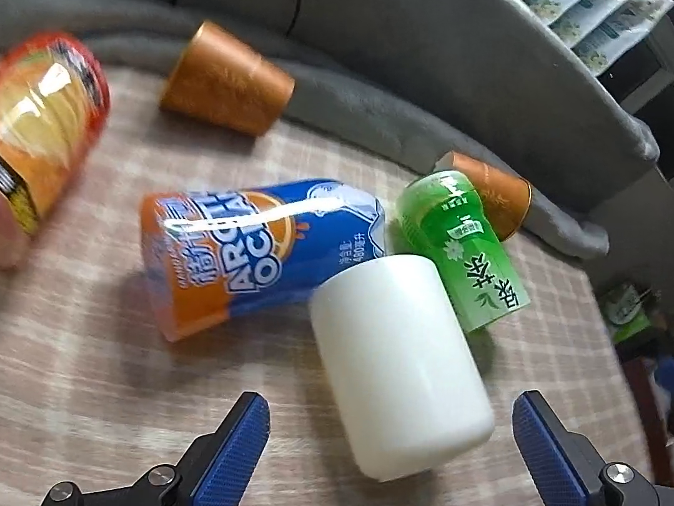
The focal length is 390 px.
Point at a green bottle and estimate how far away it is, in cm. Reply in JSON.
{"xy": [440, 212], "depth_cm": 26.0}
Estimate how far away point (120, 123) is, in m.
0.19
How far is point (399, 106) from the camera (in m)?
0.32
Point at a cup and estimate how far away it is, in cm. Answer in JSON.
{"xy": [221, 82], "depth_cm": 19.9}
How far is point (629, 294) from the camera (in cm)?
68.1
